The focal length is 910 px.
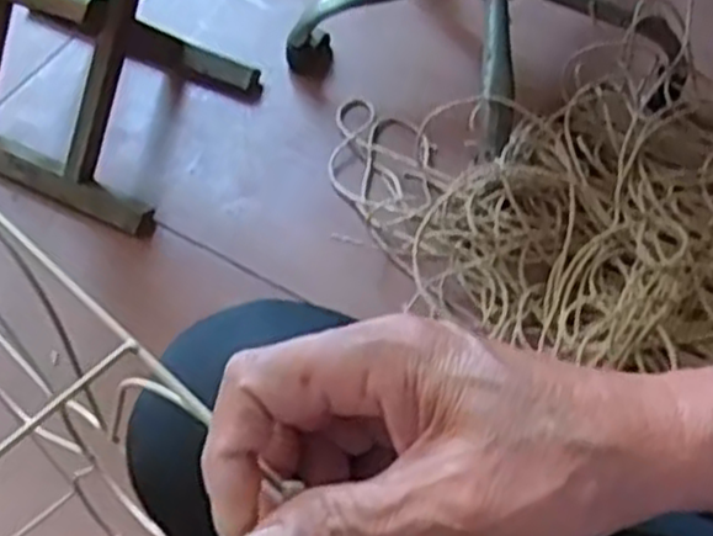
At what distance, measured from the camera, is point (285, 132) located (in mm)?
1032

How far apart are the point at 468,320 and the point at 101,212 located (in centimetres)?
39.3

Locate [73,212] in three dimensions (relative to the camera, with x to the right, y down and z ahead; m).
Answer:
(-0.291, -0.058, 0.948)

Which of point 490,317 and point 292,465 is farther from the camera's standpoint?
point 490,317

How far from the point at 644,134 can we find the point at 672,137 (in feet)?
0.100

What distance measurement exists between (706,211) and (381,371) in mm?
754

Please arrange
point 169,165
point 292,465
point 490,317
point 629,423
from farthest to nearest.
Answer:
point 169,165 > point 490,317 > point 292,465 > point 629,423

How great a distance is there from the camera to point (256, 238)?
963 mm

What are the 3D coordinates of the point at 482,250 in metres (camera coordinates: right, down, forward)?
(0.128, -0.018, 0.926)

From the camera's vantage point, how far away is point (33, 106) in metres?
1.034

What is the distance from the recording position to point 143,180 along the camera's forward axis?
39.79 inches

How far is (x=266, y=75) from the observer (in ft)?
3.534

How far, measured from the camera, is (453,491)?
265 millimetres

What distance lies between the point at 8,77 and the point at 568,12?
65.2 cm

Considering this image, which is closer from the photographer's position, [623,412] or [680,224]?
[623,412]

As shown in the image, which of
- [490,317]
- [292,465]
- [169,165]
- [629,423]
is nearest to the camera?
[629,423]

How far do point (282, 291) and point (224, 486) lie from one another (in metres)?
0.646

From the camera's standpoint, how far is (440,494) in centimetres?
26.5

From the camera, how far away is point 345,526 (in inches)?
10.81

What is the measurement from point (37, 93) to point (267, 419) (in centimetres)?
86.7

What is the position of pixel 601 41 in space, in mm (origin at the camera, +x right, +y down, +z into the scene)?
(287, -265, 1042)

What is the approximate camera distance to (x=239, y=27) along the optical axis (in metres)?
1.126

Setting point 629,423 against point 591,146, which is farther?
point 591,146
